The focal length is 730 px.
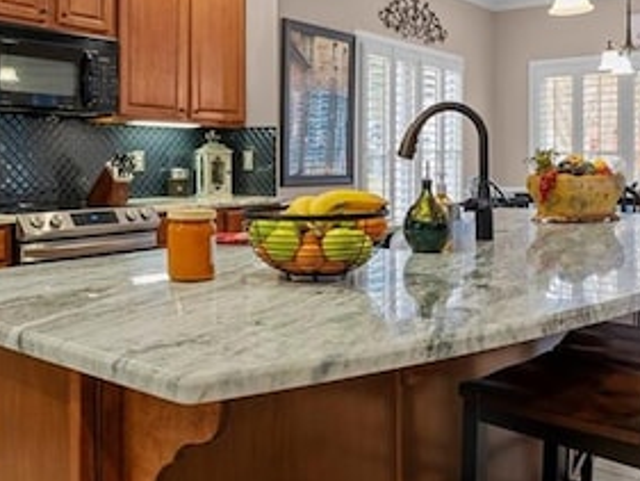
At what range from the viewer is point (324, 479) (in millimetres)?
1568

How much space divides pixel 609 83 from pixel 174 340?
6.44 m

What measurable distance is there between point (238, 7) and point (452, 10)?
265 centimetres

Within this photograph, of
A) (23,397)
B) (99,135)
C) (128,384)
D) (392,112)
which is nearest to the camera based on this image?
(128,384)

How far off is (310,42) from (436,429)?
348 centimetres

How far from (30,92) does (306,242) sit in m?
2.67

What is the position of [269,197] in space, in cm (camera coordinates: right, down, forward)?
(-32, -28, 461)

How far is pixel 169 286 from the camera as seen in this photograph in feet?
4.67

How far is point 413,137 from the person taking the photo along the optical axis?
1.77 meters

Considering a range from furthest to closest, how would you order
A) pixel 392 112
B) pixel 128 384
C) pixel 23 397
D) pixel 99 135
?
1. pixel 392 112
2. pixel 99 135
3. pixel 23 397
4. pixel 128 384

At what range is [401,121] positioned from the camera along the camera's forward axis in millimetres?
5886

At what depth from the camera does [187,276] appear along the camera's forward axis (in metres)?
1.46

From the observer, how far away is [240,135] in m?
4.77

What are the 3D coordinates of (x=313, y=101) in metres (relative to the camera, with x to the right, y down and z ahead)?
(-0.05, -0.95, 4.92)

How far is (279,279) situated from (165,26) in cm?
308

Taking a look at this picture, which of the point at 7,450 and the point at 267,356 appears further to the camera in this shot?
the point at 7,450

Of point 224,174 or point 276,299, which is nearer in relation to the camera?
point 276,299

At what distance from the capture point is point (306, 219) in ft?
4.43

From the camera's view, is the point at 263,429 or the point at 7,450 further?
the point at 263,429

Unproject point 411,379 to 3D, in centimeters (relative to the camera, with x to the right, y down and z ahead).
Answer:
(20, 30, 171)

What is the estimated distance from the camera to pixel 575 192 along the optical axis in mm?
2596

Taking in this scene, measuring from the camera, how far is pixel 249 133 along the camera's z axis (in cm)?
473

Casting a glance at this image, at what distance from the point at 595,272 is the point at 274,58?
335 centimetres
